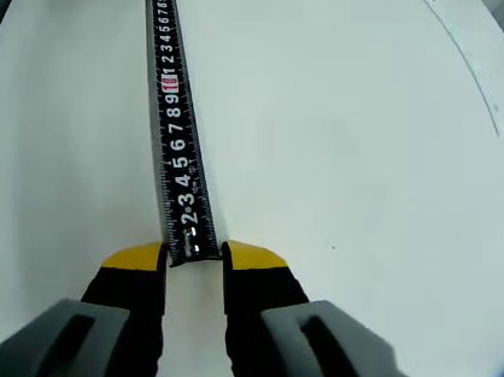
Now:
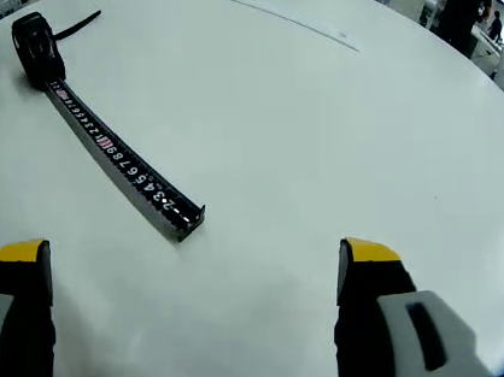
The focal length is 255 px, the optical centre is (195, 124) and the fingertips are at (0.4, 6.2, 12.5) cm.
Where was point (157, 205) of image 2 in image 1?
[173, 191]
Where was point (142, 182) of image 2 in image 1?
[177, 150]
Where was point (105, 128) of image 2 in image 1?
[182, 63]
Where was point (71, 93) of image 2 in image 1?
out of view
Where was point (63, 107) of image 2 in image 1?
[150, 9]
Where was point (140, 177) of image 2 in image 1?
[178, 142]
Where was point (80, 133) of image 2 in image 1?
[152, 51]
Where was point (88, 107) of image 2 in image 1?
[179, 24]
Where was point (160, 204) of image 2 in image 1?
[178, 192]
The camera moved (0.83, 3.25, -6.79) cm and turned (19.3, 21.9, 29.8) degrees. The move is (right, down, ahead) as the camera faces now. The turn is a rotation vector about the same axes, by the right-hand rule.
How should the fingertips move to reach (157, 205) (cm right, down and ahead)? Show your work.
Match in image 1: (173, 191)
Lens distortion: small
Without the rotation = (173, 191) rotated by (-19.3, -21.9, -29.8) degrees = (132, 337)
Parallax in y = 337 - 205 = 132 px
Pixels from centre = 337 - 124 = 213 px
Depth = (focal length * move down - pixels from centre * move ahead) / parallax = (255 * 3.25 - 213 * (-6.79)) / 132 = (828.75 - (-1446.27)) / 132 = 2275.02 / 132 = 17.2 cm
Right of the camera ~ -2.7 cm
Down from the camera ~ 5.7 cm
Offset = (right, down, depth) - fingertips = (-2.7, 5.7, 17.2) - (0.4, 6.2, 12.5) = (-3.1, -0.5, 4.7) cm
If I closed now, would that point be between the fingertips? no
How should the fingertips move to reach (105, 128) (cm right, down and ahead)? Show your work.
Match in image 1: (182, 63)
Lens distortion: small
Without the rotation = (182, 63) rotated by (-19.3, -21.9, -29.8) degrees = (72, 188)
Parallax in y = 188 - 128 = 60 px
Pixels from centre = 188 - 124 = 64 px
Depth = (focal length * move down - pixels from centre * move ahead) / parallax = (255 * 3.25 - 64 * (-6.79)) / 60 = (828.75 - (-434.56)) / 60 = 1263.31 / 60 = 21.1 cm
Right of the camera ~ -7.8 cm
Down from the camera ~ 0.3 cm
Offset = (right, down, depth) - fingertips = (-7.8, 0.3, 21.1) - (0.4, 6.2, 12.5) = (-8.2, -5.9, 8.6) cm
If I closed now, would that point be between the fingertips? no
